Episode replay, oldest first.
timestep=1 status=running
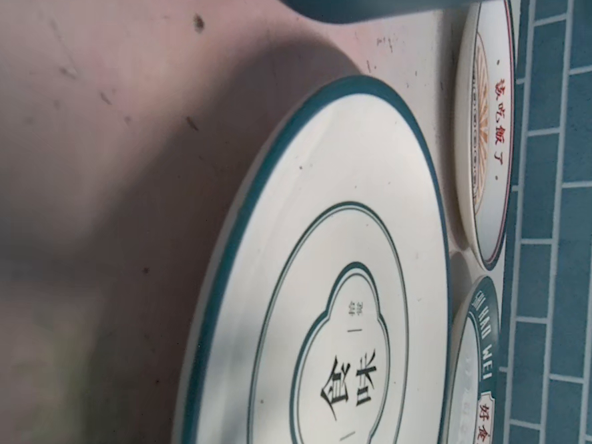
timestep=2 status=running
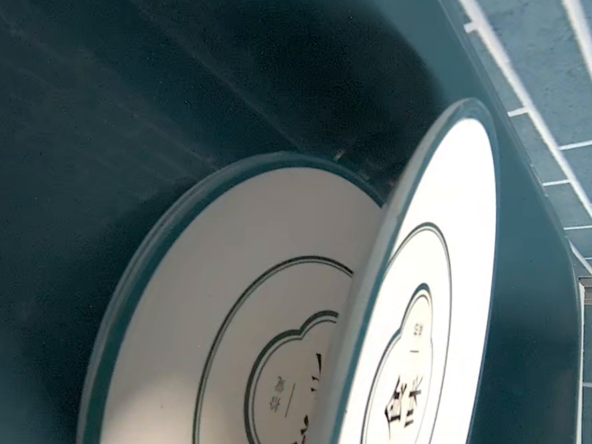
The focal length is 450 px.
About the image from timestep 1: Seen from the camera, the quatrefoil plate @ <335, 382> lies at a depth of 143 millimeters.
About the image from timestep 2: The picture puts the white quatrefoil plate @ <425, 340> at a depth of 172 millimeters.
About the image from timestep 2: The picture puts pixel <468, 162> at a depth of 154 millimeters.
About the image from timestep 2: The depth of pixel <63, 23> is 133 millimeters.
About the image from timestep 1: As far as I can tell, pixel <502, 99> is 387 millimeters from the camera.
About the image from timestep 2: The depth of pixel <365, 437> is 135 millimeters.
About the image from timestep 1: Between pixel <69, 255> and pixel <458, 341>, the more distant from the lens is pixel <458, 341>.
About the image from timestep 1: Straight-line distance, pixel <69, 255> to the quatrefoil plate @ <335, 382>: 96 millimeters.
